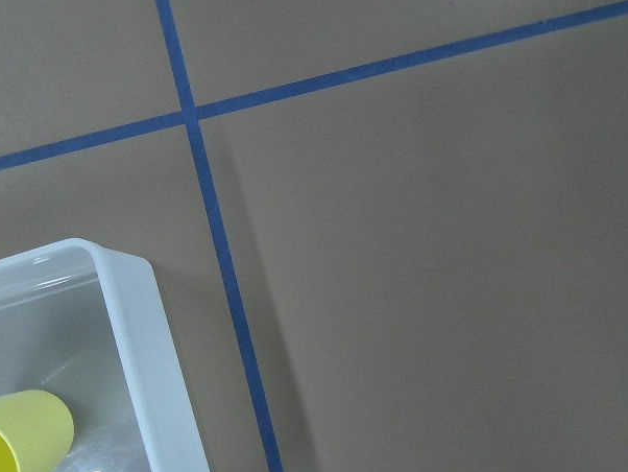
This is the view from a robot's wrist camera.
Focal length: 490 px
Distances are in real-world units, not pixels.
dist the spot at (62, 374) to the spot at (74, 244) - 0.150 m
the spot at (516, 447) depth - 0.345 m
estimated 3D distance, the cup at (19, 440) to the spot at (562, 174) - 0.393 m
